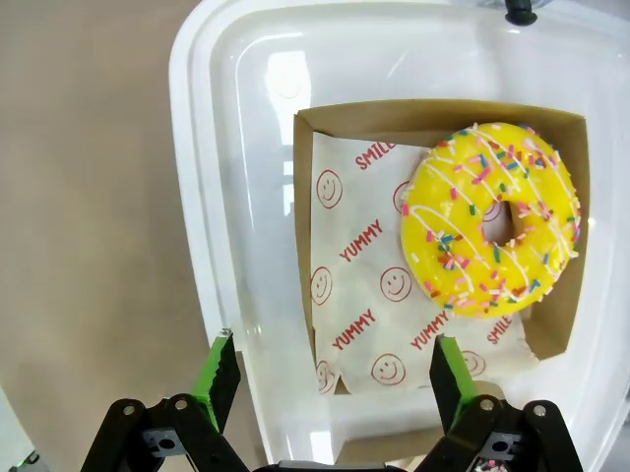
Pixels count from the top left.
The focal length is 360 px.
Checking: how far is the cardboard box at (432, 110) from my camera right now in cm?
13.9
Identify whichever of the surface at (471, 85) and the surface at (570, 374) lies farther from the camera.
surface at (570, 374)
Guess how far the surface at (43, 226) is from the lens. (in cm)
18.2
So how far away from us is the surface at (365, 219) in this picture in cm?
17.3
